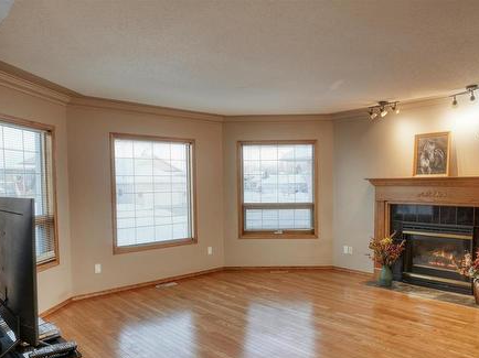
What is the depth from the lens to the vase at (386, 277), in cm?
510.9
